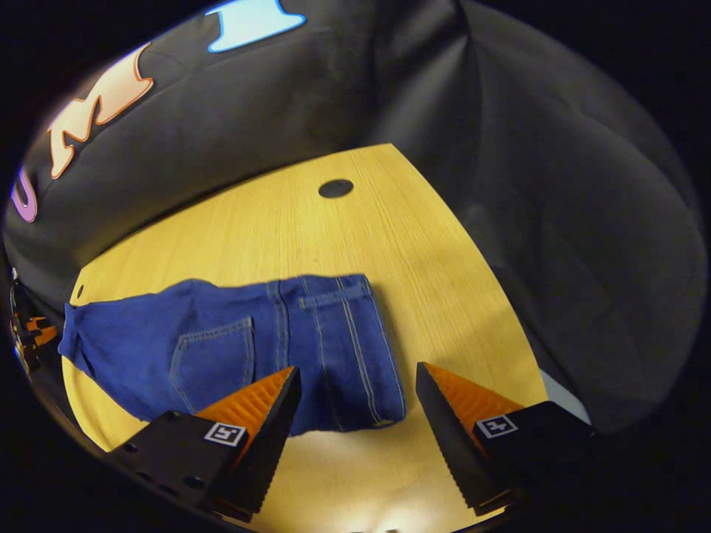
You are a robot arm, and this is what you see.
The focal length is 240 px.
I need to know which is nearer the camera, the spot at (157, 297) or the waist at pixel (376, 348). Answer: waist at pixel (376, 348)
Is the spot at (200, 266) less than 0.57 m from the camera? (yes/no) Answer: Yes
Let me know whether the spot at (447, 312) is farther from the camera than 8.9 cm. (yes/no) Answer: Yes
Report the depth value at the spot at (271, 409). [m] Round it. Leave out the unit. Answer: 0.09
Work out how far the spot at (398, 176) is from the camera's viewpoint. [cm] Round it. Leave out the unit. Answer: 34
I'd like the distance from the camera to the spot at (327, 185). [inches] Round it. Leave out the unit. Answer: 14
